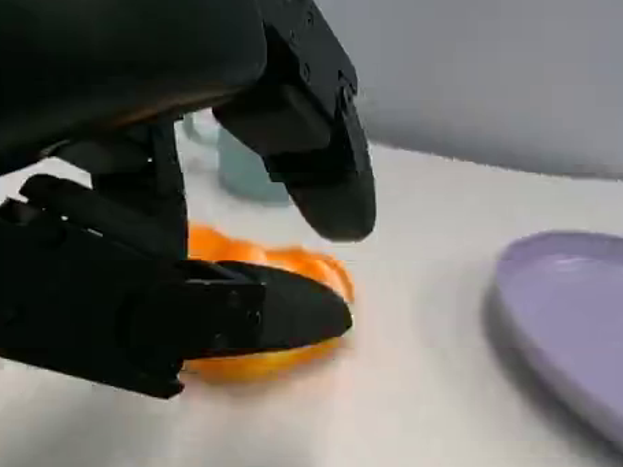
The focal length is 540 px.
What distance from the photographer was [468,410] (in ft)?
0.783

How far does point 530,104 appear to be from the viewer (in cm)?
55.4

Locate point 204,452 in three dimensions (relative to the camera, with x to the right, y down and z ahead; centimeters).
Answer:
(-4.0, 8.1, 19.9)

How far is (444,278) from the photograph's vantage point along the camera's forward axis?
1.058 ft

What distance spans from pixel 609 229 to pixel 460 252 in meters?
0.152

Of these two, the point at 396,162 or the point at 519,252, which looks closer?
the point at 519,252

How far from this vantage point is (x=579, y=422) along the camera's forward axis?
24.4cm

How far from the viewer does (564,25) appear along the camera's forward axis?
1.682 ft

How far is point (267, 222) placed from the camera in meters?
0.347

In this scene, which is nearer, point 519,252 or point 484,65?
point 519,252

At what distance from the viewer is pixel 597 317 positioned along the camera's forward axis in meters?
0.314

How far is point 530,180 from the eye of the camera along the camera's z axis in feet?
1.564

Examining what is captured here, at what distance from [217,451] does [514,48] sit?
478 mm

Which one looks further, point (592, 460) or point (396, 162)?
point (396, 162)

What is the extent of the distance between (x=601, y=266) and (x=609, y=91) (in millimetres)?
260

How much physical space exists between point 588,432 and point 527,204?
224mm

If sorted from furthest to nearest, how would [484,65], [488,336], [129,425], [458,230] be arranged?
1. [484,65]
2. [458,230]
3. [488,336]
4. [129,425]

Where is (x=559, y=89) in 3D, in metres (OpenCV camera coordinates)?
(0.244, -0.143, 0.544)

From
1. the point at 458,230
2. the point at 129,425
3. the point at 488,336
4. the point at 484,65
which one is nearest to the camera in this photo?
the point at 129,425

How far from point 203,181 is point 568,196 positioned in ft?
0.985

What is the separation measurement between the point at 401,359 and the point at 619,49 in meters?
0.428

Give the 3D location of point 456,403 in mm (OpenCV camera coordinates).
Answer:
(63, 74, 241)

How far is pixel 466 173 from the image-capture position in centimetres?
46.7
